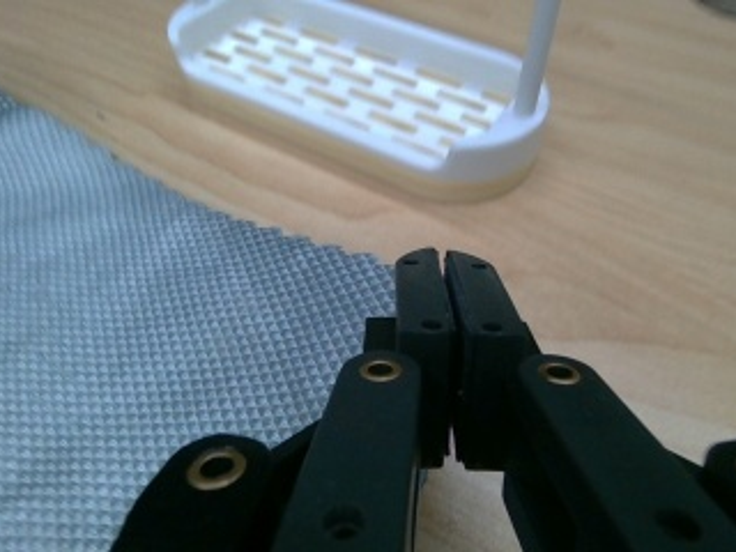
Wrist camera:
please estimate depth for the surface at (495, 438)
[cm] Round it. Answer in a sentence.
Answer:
The estimated depth of the surface at (495, 438) from the camera is 8 centimeters.
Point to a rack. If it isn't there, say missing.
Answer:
(359, 95)
